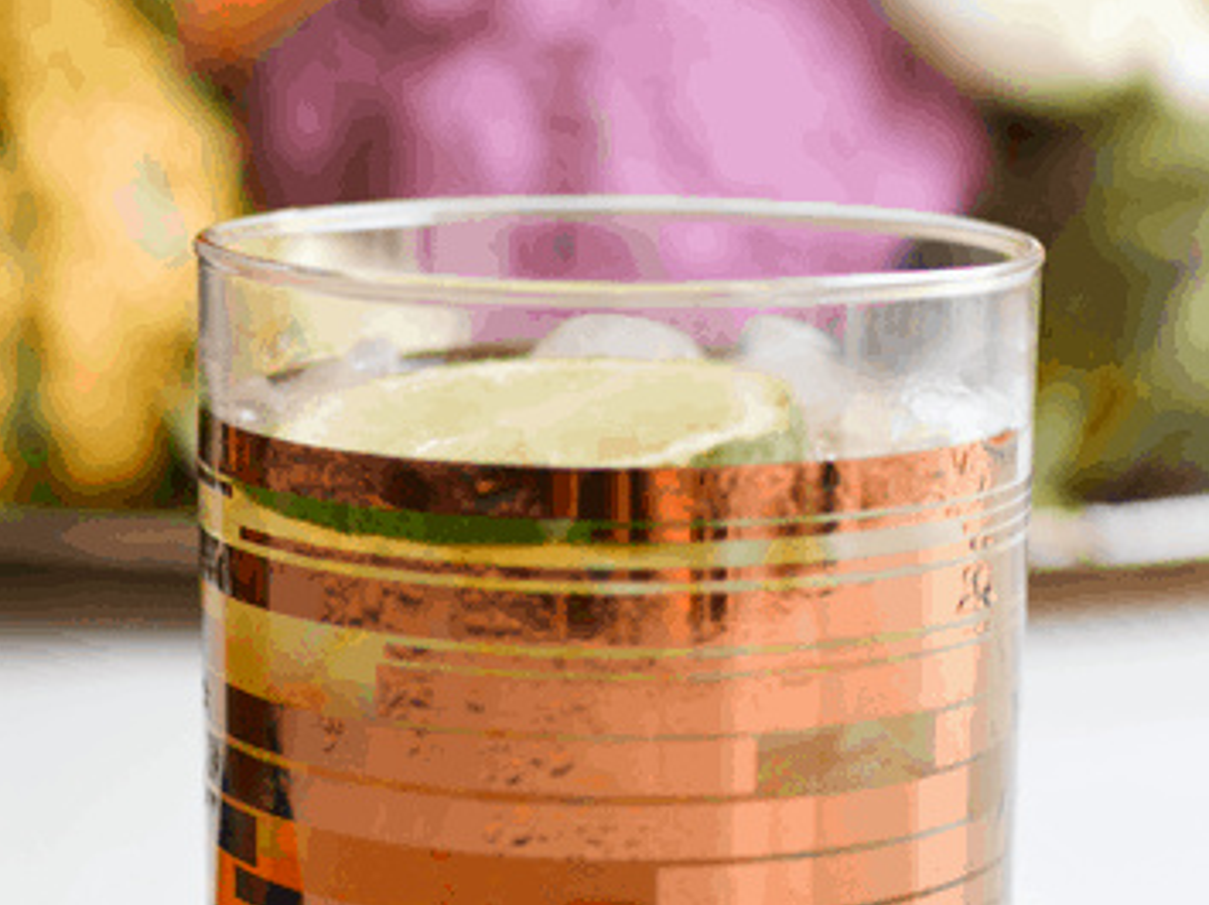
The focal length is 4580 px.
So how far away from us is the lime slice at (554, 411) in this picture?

43.2 cm.

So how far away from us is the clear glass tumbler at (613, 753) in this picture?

42.4 cm.

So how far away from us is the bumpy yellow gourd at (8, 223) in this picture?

79.5 cm.

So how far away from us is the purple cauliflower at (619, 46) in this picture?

80.7 cm.

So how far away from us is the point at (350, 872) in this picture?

43.4 cm.

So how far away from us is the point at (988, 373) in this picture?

44.1 cm.

